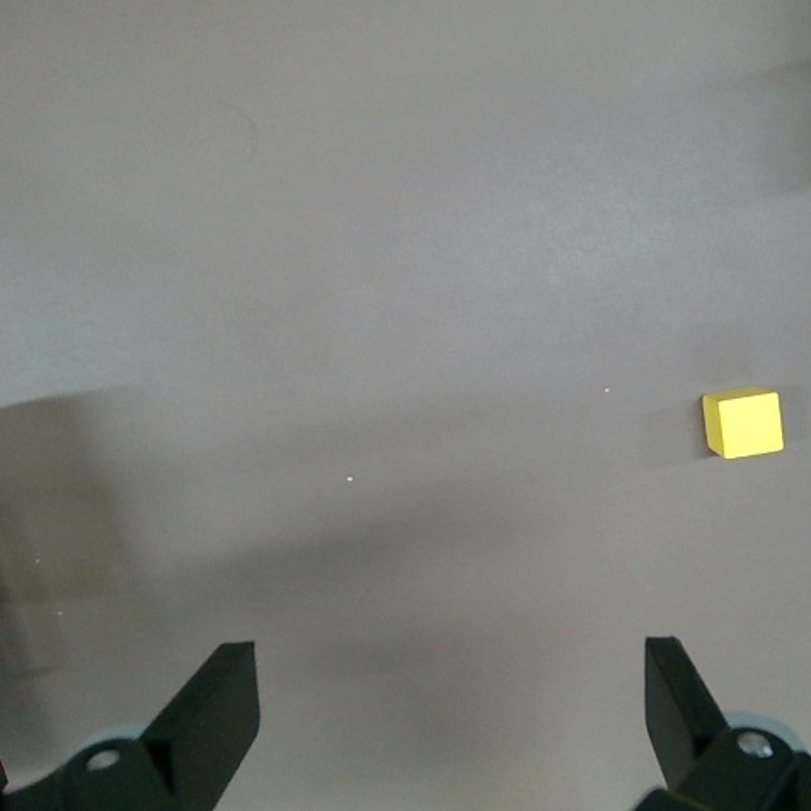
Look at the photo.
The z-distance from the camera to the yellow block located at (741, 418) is 54.4 cm.
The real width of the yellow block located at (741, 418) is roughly 6.1 cm.
